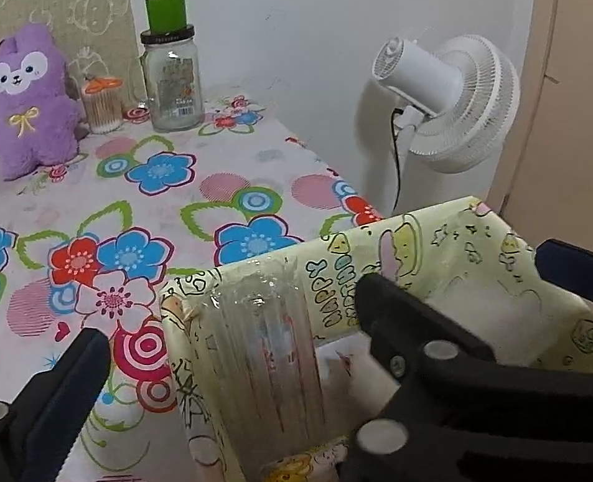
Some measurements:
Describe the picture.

Dark gripper fingers reach over a yellow cartoon-print bin on a floral tablecloth, with a plush toy, a glass jar and a fan in the background.

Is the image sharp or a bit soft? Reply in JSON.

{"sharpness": "a bit soft"}

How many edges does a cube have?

Twelve edges

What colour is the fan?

White

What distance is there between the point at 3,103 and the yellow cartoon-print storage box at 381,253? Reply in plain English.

The yellow cartoon-print storage box at 381,253 lies at a distance from the point at 3,103 of about 49.0 centimeters.

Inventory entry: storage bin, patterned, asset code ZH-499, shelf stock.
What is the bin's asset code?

The bin's asset code is ZH-499.

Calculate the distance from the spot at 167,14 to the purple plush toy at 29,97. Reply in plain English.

The Euclidean distance from the spot at 167,14 to the purple plush toy at 29,97 measures 21.0 centimeters.

